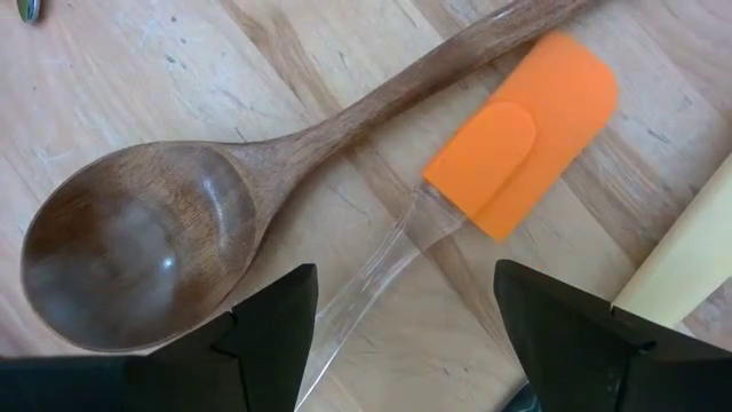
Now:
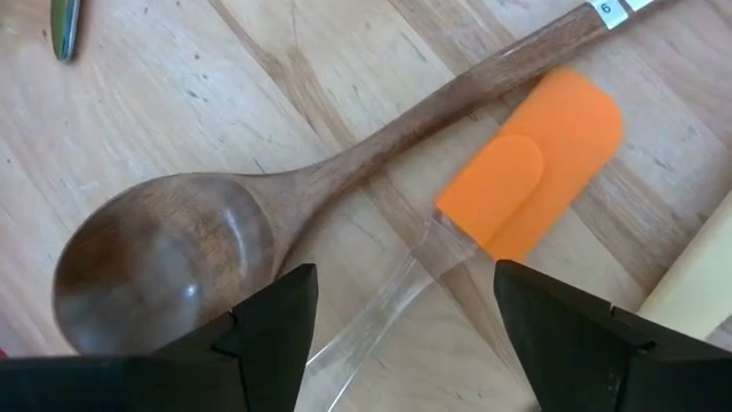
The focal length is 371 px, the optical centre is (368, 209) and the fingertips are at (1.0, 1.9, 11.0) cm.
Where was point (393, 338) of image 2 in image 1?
[379, 313]
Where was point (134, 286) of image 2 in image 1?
[108, 260]
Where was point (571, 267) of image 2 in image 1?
[561, 239]
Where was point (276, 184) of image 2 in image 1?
[257, 153]
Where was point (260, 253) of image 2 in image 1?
[241, 225]
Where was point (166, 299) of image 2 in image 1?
[142, 273]
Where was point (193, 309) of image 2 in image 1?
[171, 283]
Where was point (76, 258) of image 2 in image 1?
[46, 230]
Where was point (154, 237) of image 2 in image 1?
[131, 209]
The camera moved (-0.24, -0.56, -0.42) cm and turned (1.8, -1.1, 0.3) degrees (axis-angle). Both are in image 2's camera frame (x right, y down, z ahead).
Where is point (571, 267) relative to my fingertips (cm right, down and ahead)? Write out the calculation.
Same point in image 1: (561, 239)
Lens distortion: small
Without the rotation = (561, 239) rotated by (-1.8, 1.1, -0.3) degrees = (571, 250)
Disparity in y = 250 - 267 = -17 px
Pixels from centre = 250 - 209 = 41 px
Depth = (focal length × move down - pixels from centre × move ahead) / disparity = (371 × (-0.56) - 41 × (-0.42)) / (-17) = (-207.76 - (-17.22)) / (-17) = -190.54 / (-17) = 11.2 cm
Right of the camera = (x - centre x) × depth / focal length = (571 - 368) × 11.2 / 371 = 6.1 cm
Down from the camera = (y - centre y) × depth / focal length = (267 - 209) × 11.2 / 371 = 1.8 cm
From the fingertips = (right, down, depth) - fingertips = (6.1, 1.8, 11.2) - (1.0, 1.9, 11.0) = (5.1, -0.1, 0.2) cm
Between the fingers? no
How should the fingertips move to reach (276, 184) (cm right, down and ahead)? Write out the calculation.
Same point in image 1: (257, 153)
Lens distortion: small
Without the rotation = (257, 153) rotated by (-1.8, 1.1, -0.3) degrees = (265, 166)
Disparity in y = 166 - 184 = -18 px
Pixels from centre = 166 - 209 = -43 px
Depth = (focal length × move down - pixels from centre × move ahead) / disparity = (371 × (-0.56) - (-43) × (-0.42)) / (-18) = (-207.76 - 18.06) / (-18) = -225.82 / (-18) = 12.5 cm
Right of the camera = (x - centre x) × depth / focal length = (276 - 368) × 12.5 / 371 = -3.1 cm
Down from the camera = (y - centre y) × depth / focal length = (184 - 209) × 12.5 / 371 = -0.8 cm
From the fingertips = (right, down, depth) - fingertips = (-3.1, -0.8, 12.5) - (1.0, 1.9, 11.0) = (-4.1, -2.7, 1.5) cm
Between the fingers? no
